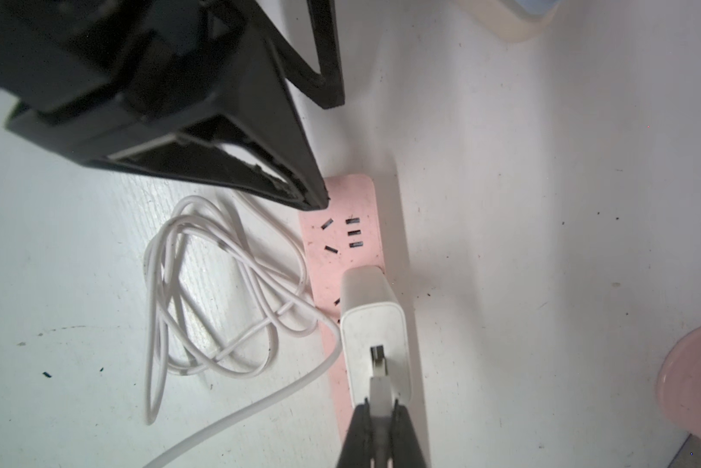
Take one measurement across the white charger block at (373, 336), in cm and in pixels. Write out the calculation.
Real size ≈ 2.6 cm
Edges: (342, 340), (407, 333)
Size in pixels = √((407 - 342)² + (340 - 333)²) = 65 px
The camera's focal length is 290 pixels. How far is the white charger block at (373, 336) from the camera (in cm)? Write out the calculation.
Depth = focal length × real size / size in pixels = 290 × 2.6 / 65 = 11.6 cm
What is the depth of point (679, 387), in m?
0.238
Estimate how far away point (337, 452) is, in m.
0.222
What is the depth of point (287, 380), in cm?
20.6
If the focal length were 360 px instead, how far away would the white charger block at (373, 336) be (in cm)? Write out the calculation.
Depth = focal length × real size / size in pixels = 360 × 2.6 / 65 = 14.4 cm
